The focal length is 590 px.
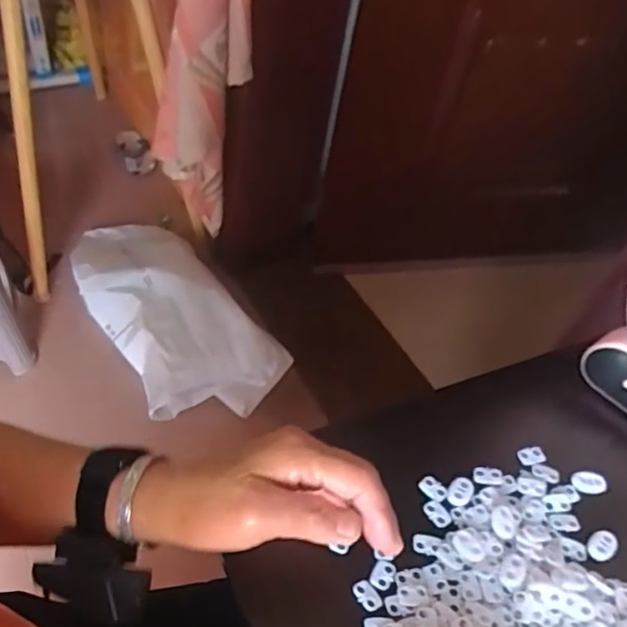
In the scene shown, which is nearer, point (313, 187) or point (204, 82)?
point (204, 82)

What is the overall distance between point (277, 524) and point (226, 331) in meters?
1.06

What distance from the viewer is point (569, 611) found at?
0.36 m

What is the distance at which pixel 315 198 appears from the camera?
153.2 cm

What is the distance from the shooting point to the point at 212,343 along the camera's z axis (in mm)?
1314

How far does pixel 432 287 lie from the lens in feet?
5.98

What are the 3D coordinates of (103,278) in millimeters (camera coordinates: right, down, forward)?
(-498, -77, 1375)

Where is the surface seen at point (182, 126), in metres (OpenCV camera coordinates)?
(-0.289, -0.386, 1.325)

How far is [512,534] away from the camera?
390mm

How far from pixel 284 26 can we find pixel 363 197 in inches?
22.59

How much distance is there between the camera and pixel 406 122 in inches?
62.87

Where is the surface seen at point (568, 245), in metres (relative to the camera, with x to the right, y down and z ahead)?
(0.672, -0.161, 1.768)

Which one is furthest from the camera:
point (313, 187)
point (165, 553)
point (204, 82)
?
point (313, 187)

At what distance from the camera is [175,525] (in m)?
0.29

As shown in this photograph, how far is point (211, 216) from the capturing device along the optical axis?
4.793ft

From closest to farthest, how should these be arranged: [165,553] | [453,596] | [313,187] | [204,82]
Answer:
[453,596] < [165,553] < [204,82] < [313,187]

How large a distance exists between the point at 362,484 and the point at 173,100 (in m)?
1.22

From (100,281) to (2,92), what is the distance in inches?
40.57

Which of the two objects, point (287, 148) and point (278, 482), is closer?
point (278, 482)

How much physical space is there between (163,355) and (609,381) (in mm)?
1002

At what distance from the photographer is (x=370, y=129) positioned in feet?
5.25

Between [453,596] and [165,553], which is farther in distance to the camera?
[165,553]

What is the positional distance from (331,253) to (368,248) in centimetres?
11.7
